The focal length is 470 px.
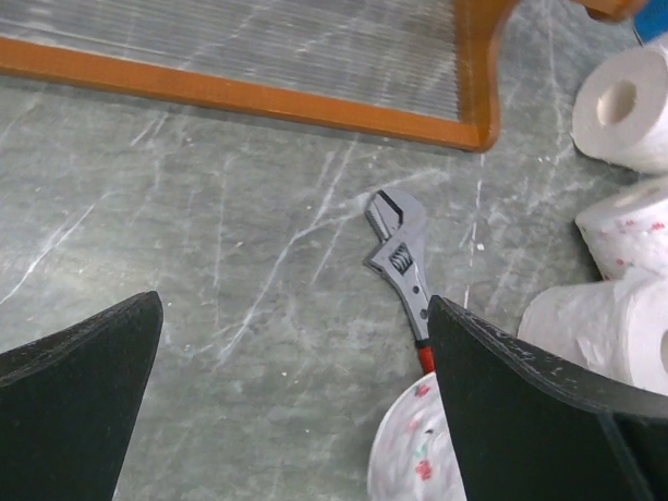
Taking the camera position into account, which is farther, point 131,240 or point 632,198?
point 632,198

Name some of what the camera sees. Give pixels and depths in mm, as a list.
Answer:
- red-handled wrench (401,263): 375 mm

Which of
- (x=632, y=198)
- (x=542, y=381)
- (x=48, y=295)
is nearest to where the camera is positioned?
(x=542, y=381)

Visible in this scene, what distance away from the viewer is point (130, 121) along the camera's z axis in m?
0.32

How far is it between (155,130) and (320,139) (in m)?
0.13

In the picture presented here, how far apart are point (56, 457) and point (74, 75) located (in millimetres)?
275

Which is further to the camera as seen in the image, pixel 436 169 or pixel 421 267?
pixel 436 169

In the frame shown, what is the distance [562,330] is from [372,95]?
0.813 feet

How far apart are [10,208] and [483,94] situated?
371 mm

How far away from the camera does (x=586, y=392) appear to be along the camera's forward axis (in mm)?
77

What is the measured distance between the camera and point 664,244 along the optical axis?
0.40 meters

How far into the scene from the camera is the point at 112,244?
0.999 ft

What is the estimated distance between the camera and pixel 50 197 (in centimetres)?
29.3

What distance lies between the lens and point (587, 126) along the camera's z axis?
1.575 feet

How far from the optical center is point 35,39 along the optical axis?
0.978ft

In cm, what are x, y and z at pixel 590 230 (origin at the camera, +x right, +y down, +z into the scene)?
(23.6, -1.9, 44.2)

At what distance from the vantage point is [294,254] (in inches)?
13.98

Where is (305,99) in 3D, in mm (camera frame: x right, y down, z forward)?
(-21, -113, 350)
